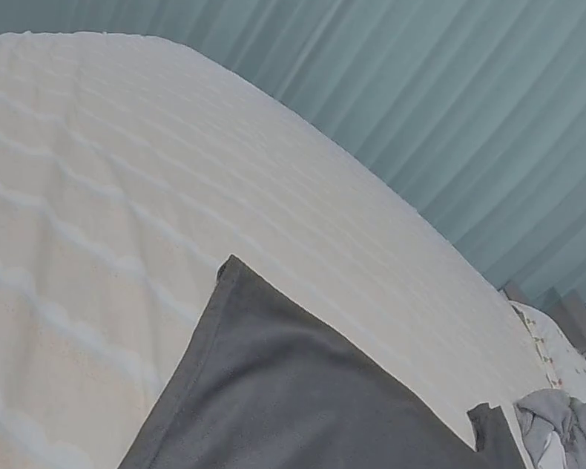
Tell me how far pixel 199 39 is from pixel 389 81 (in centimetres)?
76.6

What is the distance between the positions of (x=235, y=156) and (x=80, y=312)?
17.62 inches

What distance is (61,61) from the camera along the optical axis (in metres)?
0.550

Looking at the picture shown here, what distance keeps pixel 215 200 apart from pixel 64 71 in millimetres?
328

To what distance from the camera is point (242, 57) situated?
1.635 metres

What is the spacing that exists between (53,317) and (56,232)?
0.083 metres

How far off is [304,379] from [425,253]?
775mm

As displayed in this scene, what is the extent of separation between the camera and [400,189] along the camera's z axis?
1.769 meters

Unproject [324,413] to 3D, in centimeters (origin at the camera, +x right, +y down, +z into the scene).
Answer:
(3.1, 13.5, 29.1)

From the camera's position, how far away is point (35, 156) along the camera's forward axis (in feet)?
1.020

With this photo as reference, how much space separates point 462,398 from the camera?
0.536 m

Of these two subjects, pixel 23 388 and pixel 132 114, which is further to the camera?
pixel 132 114

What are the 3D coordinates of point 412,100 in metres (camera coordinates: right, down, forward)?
(0.490, -0.533, 1.646)

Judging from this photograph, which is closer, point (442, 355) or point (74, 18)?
point (442, 355)

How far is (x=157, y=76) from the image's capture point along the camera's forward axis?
0.763 metres

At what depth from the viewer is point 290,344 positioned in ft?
1.070

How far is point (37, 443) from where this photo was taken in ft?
0.444

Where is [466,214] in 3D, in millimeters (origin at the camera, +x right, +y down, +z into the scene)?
(754, -112, 1779)

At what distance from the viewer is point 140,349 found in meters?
0.224

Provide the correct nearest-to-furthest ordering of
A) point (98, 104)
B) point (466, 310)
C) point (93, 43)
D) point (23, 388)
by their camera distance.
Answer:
1. point (23, 388)
2. point (98, 104)
3. point (93, 43)
4. point (466, 310)

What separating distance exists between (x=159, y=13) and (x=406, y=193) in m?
1.256

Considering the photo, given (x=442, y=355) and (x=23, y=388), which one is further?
(x=442, y=355)

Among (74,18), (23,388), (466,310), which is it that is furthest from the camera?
(74,18)
